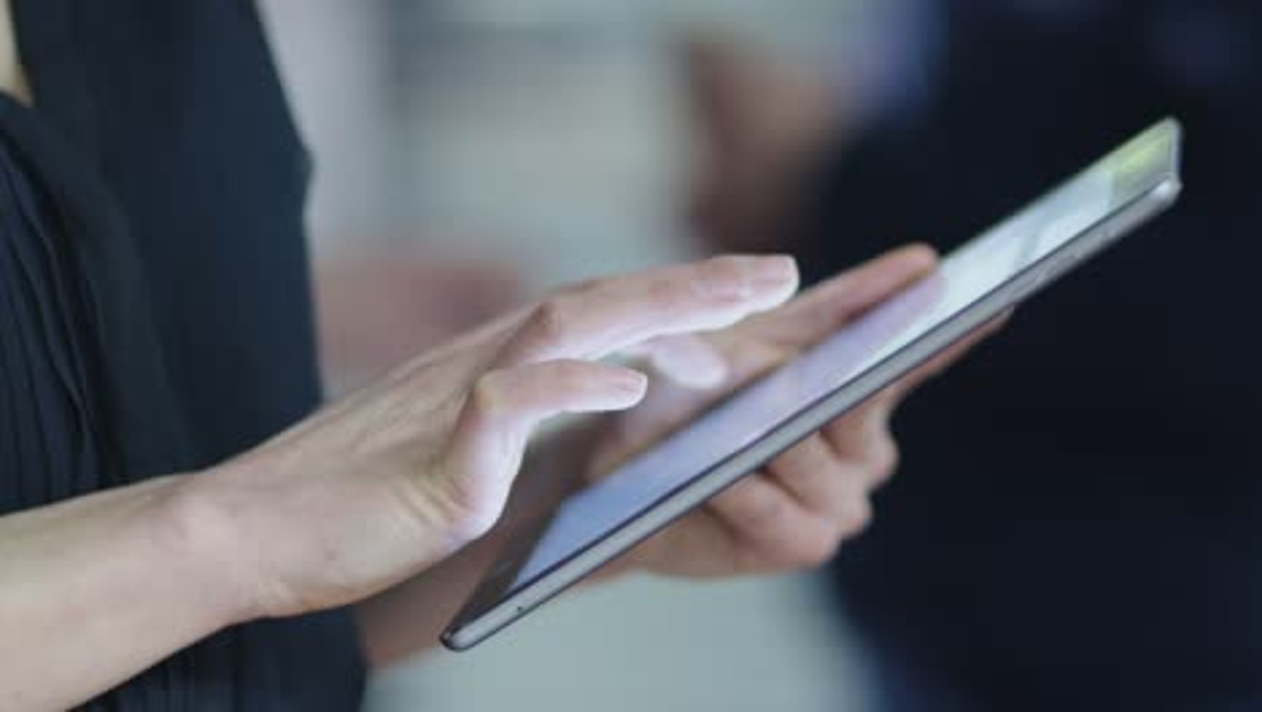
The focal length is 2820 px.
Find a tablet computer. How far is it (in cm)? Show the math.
Position in the image: (826, 378)
Edges: (443, 637), (1177, 152)
Apparent size = sqrt((1177 - 443)^2 + (637 - 152)^2) = 880 px
Physical size: about 23.0 cm
Distance from the camera = focal length * physical size / apparent size = 2820 * 23.0 / 880 = 73.7 cm
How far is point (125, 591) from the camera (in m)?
0.669
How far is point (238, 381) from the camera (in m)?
0.835
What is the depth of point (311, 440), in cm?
68.2
